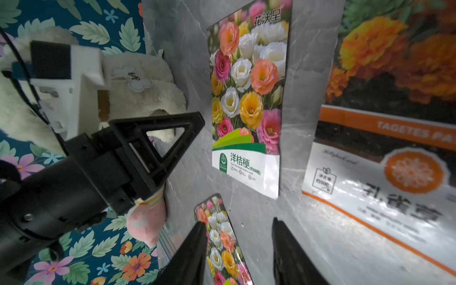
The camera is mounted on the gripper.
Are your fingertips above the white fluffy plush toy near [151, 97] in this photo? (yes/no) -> no
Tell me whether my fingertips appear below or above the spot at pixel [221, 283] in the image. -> above
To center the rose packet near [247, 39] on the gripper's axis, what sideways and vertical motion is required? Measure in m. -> 0.010 right and 0.101 up
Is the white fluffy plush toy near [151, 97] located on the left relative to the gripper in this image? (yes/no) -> yes
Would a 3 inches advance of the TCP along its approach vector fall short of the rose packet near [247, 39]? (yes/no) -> yes
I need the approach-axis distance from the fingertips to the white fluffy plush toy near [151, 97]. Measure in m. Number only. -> 0.196
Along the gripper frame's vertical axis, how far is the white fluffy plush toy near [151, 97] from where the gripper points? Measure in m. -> 0.030 up
